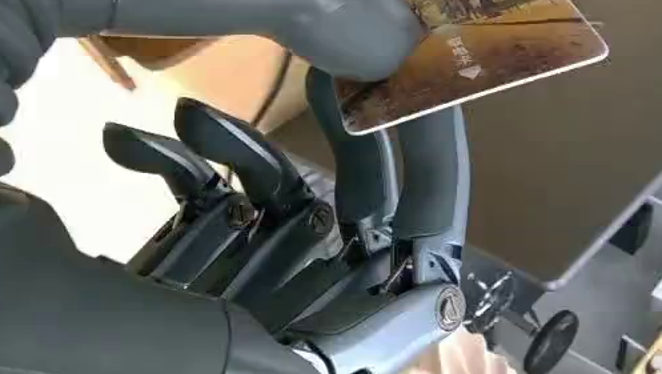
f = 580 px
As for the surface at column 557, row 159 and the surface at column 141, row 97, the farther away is the surface at column 141, row 97.
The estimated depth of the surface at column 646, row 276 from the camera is 2863 millimetres.
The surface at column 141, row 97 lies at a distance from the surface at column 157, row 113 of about 15 millimetres.
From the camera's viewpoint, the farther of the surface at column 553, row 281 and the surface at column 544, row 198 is the surface at column 544, row 198.
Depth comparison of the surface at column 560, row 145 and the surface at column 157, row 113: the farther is the surface at column 157, row 113.
